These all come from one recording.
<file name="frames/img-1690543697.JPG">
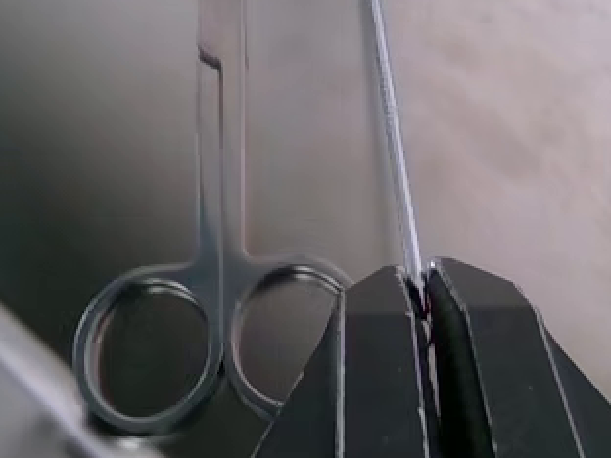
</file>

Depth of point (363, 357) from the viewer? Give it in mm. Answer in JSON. {"estimate_mm": 72}
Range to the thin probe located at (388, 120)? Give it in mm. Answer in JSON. {"estimate_mm": 136}
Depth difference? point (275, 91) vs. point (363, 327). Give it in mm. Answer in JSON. {"estimate_mm": 62}
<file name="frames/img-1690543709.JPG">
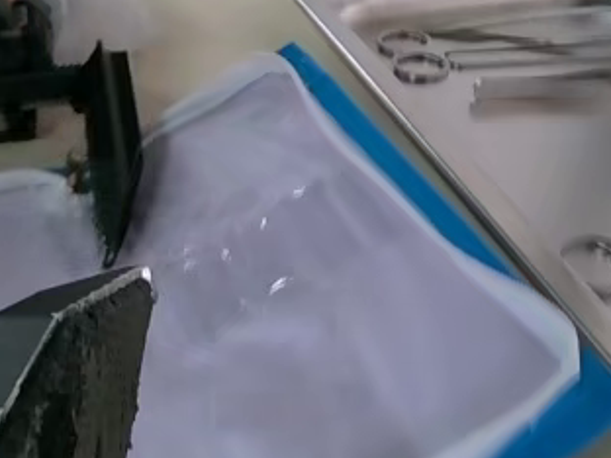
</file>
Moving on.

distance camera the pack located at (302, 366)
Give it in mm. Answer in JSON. {"estimate_mm": 193}
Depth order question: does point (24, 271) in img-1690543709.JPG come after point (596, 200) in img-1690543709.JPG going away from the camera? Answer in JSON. {"estimate": false}
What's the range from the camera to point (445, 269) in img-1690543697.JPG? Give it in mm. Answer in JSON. {"estimate_mm": 89}
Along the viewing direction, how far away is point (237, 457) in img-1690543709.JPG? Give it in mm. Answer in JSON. {"estimate_mm": 173}
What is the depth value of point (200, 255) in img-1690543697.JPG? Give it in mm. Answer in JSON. {"estimate_mm": 117}
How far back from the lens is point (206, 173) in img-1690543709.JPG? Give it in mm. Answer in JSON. {"estimate_mm": 242}
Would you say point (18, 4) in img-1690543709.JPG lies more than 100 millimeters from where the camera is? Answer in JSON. {"estimate": true}
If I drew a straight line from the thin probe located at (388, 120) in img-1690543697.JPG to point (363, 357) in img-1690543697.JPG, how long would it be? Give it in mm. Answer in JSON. {"estimate_mm": 72}
